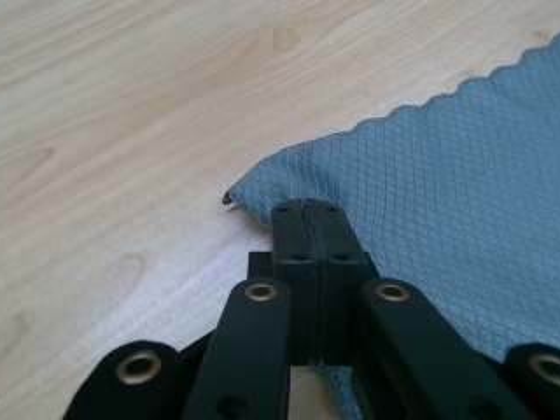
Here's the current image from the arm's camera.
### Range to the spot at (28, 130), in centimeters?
15.5

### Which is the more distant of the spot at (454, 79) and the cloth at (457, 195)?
spot at (454, 79)

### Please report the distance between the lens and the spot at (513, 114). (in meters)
0.118

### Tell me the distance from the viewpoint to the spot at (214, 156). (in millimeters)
139

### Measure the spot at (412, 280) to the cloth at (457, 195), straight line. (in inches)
1.1

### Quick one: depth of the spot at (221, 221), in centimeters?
12.8

